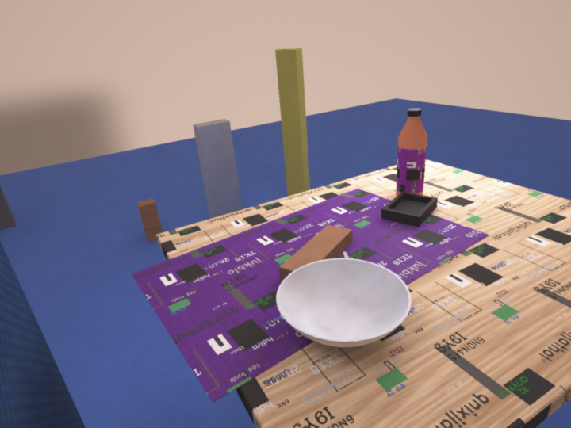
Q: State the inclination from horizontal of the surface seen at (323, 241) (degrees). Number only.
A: 0
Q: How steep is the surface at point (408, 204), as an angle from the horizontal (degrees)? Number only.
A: 0
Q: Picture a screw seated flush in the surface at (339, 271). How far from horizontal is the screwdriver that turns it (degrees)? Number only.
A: 36
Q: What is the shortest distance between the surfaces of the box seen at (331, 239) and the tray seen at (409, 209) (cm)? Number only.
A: 11.8
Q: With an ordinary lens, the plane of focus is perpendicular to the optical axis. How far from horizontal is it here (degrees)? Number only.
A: 65
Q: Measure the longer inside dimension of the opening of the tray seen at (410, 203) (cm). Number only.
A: 9.4
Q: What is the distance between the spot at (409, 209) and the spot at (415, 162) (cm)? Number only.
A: 11.6
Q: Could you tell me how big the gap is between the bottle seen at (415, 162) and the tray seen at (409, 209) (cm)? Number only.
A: 1.4
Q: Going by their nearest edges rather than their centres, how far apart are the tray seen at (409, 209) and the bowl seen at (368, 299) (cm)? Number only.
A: 23.6
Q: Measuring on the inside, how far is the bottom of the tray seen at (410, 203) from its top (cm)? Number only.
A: 1.5
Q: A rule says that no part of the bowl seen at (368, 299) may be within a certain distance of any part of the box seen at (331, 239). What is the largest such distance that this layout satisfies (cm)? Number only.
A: 1.3
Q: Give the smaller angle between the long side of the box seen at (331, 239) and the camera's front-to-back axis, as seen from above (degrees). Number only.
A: 36
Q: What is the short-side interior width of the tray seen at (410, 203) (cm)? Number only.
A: 6.6
